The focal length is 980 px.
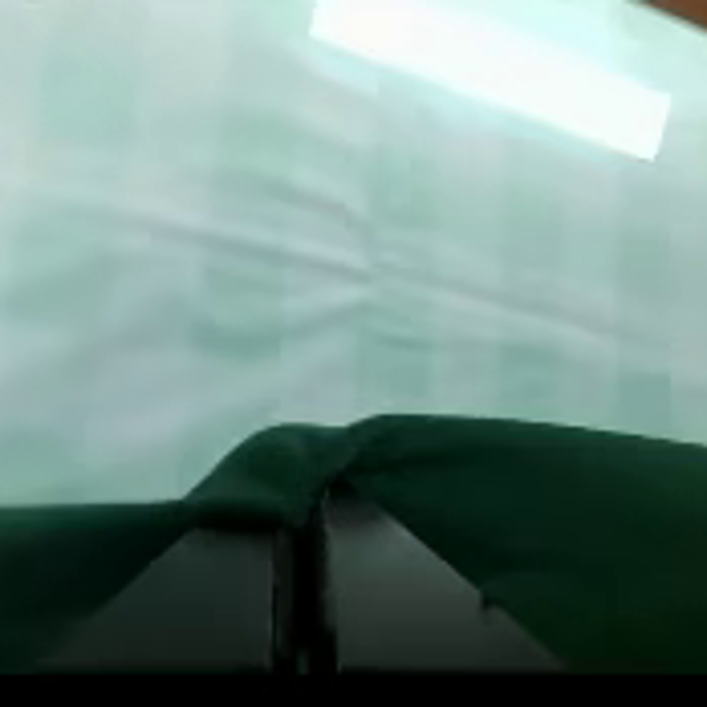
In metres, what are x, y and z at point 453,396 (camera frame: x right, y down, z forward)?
(0.047, 0.020, 0.465)

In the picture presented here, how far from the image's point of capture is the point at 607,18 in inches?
22.26

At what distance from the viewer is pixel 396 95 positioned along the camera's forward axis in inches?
19.01

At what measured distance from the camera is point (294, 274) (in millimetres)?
437

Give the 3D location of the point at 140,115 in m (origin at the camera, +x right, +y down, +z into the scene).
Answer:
(-0.092, -0.102, 0.415)

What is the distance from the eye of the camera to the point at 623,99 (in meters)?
0.559

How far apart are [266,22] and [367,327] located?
0.494 ft

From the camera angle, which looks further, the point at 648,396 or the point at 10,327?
the point at 648,396

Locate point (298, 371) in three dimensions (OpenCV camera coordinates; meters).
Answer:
(-0.024, 0.008, 0.428)

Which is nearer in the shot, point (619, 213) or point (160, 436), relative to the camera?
point (160, 436)

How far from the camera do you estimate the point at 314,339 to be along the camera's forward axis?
1.428ft

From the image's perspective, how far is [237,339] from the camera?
1.368 ft

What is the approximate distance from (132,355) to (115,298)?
0.080 feet

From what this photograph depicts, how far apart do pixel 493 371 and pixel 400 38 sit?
173mm

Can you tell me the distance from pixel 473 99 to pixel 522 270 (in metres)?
0.092

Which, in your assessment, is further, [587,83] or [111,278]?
[587,83]

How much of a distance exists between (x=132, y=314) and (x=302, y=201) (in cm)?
10.0

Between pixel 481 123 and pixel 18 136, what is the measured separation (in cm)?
23.5

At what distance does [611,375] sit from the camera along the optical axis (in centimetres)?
51.6

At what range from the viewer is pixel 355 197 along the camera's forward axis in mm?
461

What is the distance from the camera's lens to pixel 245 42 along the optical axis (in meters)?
0.447
